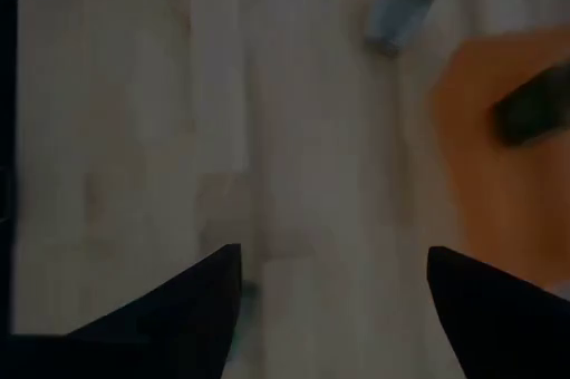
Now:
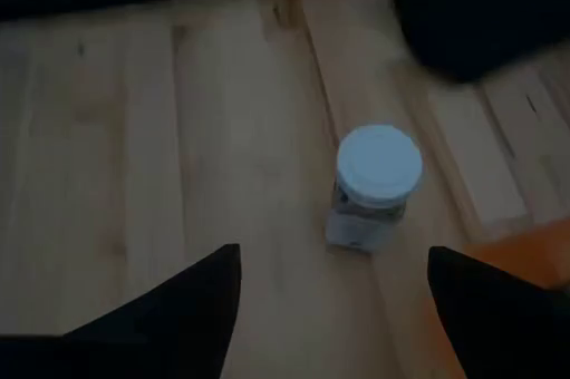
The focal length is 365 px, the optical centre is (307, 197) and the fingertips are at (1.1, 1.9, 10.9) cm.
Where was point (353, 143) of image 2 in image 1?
out of view
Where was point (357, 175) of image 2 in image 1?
out of view
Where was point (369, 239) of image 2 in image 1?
[401, 28]
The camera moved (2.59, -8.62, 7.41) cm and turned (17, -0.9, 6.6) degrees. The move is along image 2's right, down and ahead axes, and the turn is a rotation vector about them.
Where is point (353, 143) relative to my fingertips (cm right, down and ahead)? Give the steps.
Match in image 1: out of view, so can't triangulate
Depth ≈ 19.3 cm
Right of the camera = (x − centre x) × depth / focal length = (353 − 307) × 19.3 / 365 = 2.4 cm
Down from the camera = (y − centre y) × depth / focal length = (143 − 197) × 19.3 / 365 = -2.9 cm
From the fingertips = (right, down, depth) − fingertips = (2.4, -2.9, 19.3) − (1.1, 1.9, 10.9) = (1.3, -4.8, 8.4) cm
Would closing now pinch that exact spot? no
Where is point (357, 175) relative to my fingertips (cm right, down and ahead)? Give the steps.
Match in image 1: out of view, so can't triangulate
Depth ≈ 18.6 cm
Right of the camera = (x − centre x) × depth / focal length = (357 − 307) × 18.6 / 365 = 2.5 cm
Down from the camera = (y − centre y) × depth / focal length = (175 − 197) × 18.6 / 365 = -1.1 cm
From the fingertips = (right, down, depth) − fingertips = (2.5, -1.1, 18.6) − (1.1, 1.9, 10.9) = (1.4, -3.0, 7.7) cm
Would closing now pinch that exact spot? no
